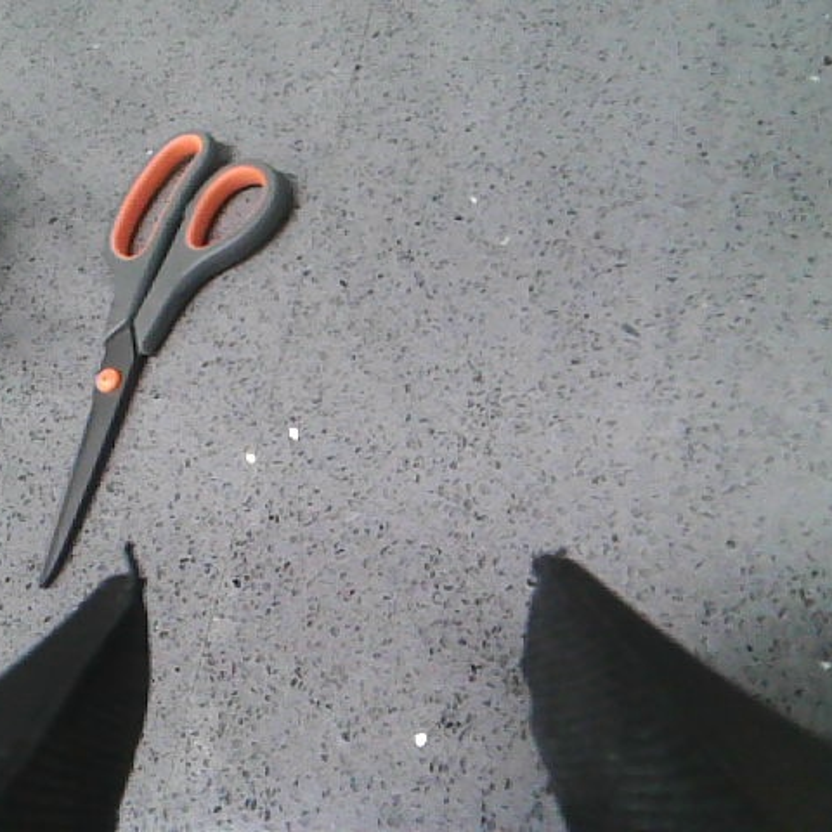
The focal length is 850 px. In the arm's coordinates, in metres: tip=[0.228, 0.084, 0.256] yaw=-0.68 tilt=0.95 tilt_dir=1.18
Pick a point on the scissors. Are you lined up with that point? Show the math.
Scissors: pixel (156, 276)
Spot straight below the gripper: (542, 756)
Offset right in the picture ~ -0.124 m
Offset up in the picture ~ 0.189 m
Picture right, in the arm's axes = (cos(yaw), sin(yaw)) = (cos(-0.68), sin(-0.68)) = (0.778, -0.629)
Picture up, in the arm's axes = (-sin(yaw), cos(yaw)) = (0.629, 0.778)
Move = offset right * picture right + offset up * picture up = -0.124 * (0.778, -0.629) + 0.189 * (0.629, 0.778) = (0.022, 0.225) m
Target = tip + move = (0.228, 0.084) + (0.022, 0.225) = (0.250, 0.309) m
Length of the move = sqrt(0.022**2 + 0.225**2) = 0.226 m
Lined up (within 0.02 m)? 0.226 >= 0.02, so no
